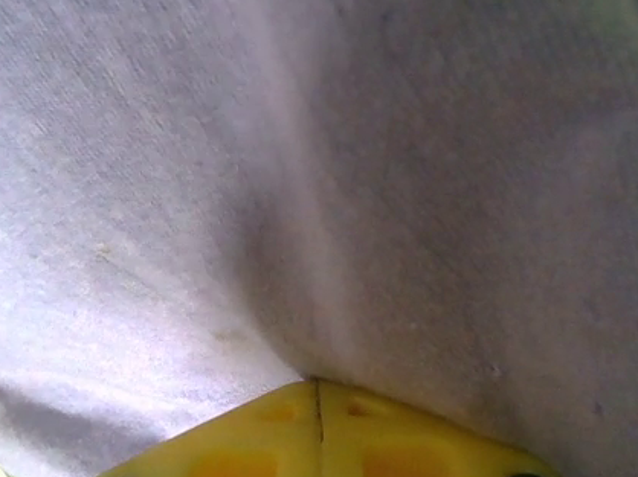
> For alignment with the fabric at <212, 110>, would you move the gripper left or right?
My answer: left.
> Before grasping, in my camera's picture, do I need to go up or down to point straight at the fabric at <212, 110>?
Camera frame says up.
